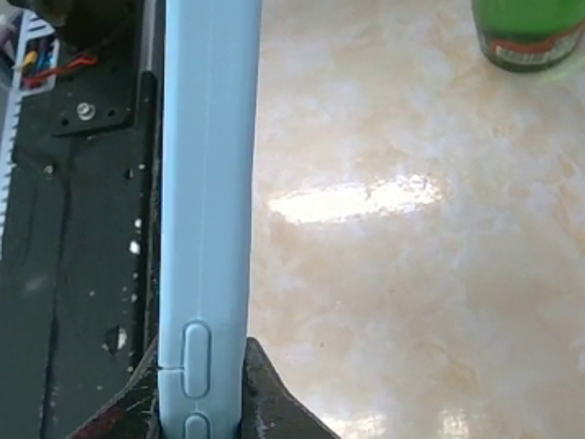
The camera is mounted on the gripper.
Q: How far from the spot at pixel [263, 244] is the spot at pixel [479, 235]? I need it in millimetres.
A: 130 mm
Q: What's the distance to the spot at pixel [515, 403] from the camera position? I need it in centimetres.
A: 34.5 cm
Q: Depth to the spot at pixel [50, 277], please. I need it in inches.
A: 17.3 in
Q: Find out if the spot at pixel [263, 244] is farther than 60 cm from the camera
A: No
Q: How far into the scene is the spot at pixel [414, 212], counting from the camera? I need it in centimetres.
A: 40.1 cm
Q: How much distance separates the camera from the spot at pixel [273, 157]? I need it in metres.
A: 0.440 m
